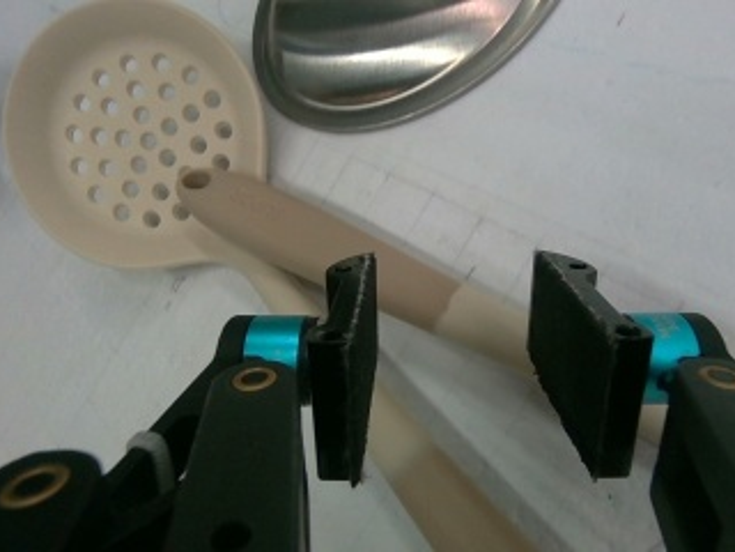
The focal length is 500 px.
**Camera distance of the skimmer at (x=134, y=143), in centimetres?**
Its depth is about 20.8 centimetres.

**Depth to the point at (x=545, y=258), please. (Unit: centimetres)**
Looks like 9.0 centimetres.

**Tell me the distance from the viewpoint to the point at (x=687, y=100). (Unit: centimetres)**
About 12.7 centimetres from the camera.

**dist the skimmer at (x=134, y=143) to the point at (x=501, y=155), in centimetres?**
Close to 14.7 centimetres.

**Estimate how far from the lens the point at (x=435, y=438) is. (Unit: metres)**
I'd say 0.137 metres.

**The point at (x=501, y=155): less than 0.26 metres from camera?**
Yes

